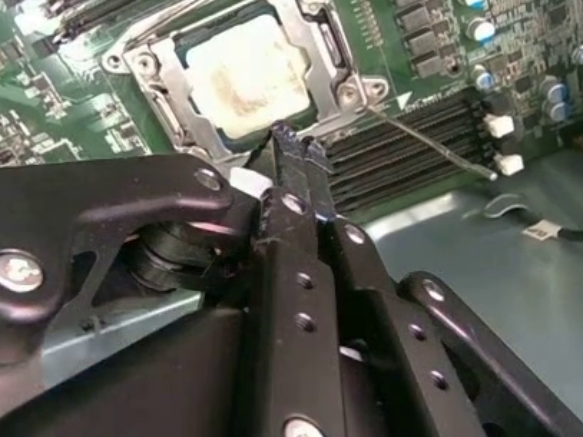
Prompt: Between pixel 30,313 and pixel 141,179, which is nearer the lens? Tell me briefly.
Response: Going with pixel 30,313.

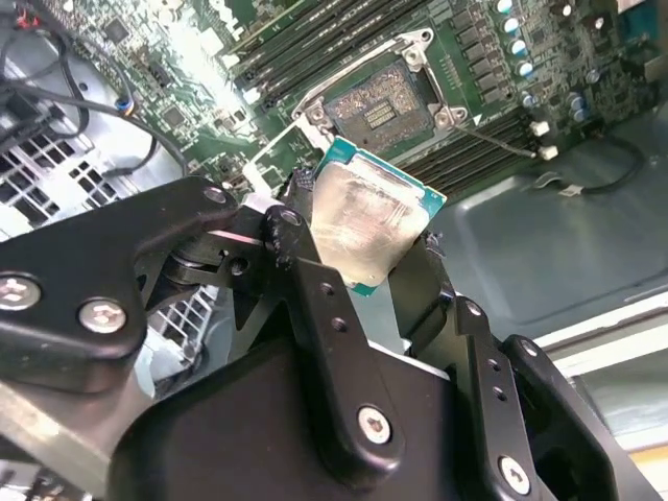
Prompt: Between pixel 604,210 and pixel 135,154, which is nearer the lens? Tell me briefly.
Response: Going with pixel 604,210.

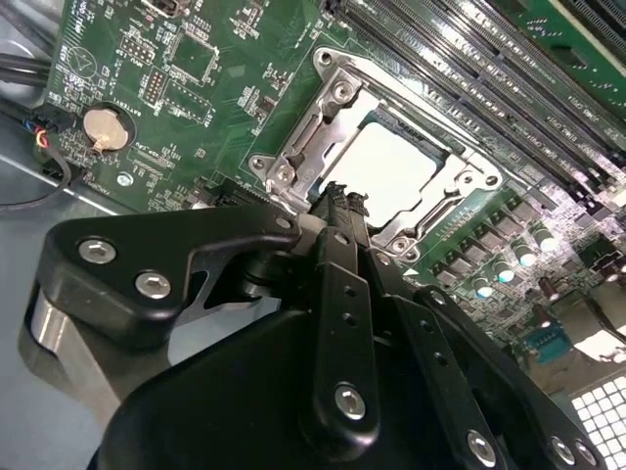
Prompt: Between pixel 523,291 and pixel 234,216, which is nearer the lens? Tell me briefly.
Response: Going with pixel 234,216.

